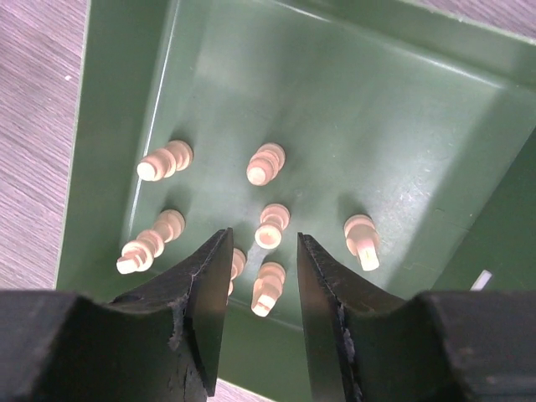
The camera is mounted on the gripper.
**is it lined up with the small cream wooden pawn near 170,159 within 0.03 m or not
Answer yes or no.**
No.

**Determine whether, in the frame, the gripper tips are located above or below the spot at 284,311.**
Above.

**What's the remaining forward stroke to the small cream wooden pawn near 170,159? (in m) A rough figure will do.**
Approx. 0.04 m.

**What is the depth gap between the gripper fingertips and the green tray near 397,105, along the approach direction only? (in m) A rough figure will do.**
Approx. 0.06 m.

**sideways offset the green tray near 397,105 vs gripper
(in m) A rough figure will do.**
0.07 m to the right.

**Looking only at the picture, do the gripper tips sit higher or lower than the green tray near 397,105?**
Lower.

